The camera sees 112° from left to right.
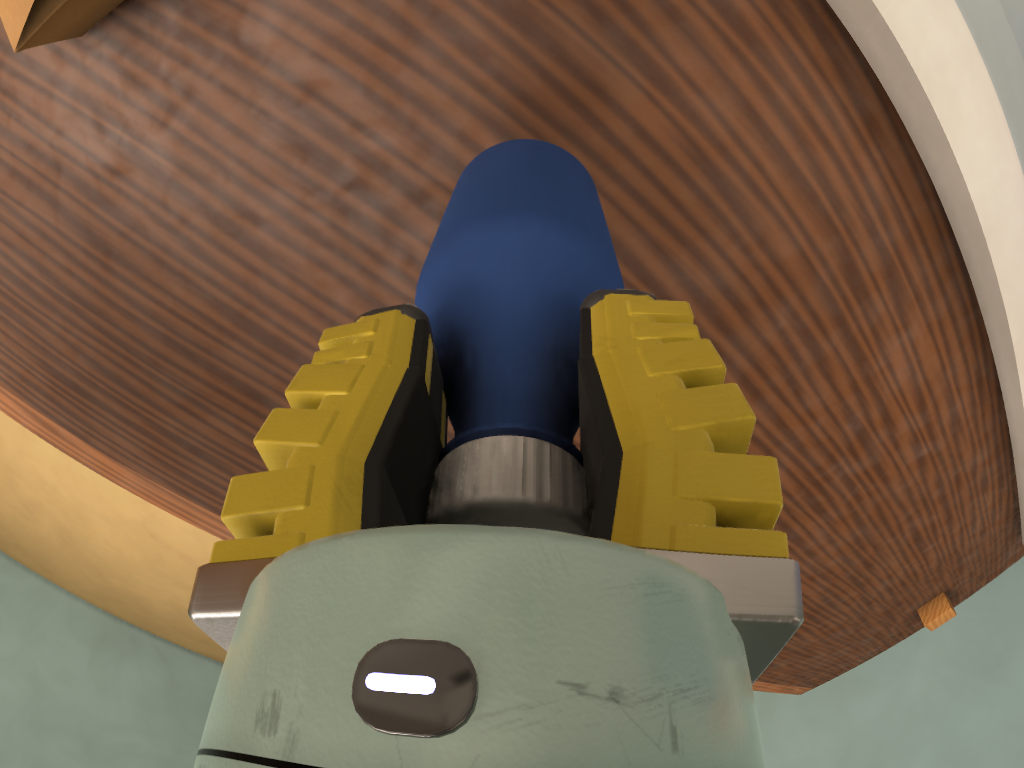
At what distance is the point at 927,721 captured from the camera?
116.1 cm

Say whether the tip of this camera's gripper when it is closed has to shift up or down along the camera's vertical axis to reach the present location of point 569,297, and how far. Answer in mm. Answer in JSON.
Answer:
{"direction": "up", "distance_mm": 22}

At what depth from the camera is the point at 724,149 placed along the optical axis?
0.306m

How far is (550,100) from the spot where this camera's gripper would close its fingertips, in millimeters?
242

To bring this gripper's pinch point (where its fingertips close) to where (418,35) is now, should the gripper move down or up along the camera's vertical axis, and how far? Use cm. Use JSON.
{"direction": "up", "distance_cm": 20.4}

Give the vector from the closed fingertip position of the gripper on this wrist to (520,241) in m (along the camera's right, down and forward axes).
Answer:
(0.003, -0.038, 0.018)

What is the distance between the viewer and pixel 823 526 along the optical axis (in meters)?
0.599

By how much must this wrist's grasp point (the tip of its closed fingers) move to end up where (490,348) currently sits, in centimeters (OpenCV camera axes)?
(-0.4, -0.8, 0.4)

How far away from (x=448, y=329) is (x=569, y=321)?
31 mm

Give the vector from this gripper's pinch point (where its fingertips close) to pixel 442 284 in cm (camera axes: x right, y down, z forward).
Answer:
(-1.8, -2.7, 2.2)

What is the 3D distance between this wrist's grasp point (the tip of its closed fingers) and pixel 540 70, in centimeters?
24.4

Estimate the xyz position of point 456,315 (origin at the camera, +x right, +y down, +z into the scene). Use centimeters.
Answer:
(-1.4, -1.7, 13.2)

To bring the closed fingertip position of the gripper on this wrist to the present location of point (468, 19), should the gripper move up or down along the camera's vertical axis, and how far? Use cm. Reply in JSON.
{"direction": "up", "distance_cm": 21.1}

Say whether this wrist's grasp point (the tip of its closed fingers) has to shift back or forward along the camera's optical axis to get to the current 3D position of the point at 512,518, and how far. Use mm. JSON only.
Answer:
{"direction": "back", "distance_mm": 25}

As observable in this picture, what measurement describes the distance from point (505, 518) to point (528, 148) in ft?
0.525

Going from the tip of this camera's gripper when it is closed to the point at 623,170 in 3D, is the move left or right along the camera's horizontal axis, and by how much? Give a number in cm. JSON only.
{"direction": "right", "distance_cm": 7.3}

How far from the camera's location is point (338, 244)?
34.0 centimetres

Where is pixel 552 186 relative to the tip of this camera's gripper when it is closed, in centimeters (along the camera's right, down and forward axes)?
(1.4, -6.5, 4.7)

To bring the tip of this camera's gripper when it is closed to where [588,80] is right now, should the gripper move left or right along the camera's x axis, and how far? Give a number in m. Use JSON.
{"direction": "right", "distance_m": 0.047}

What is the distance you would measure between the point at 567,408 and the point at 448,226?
0.074 metres
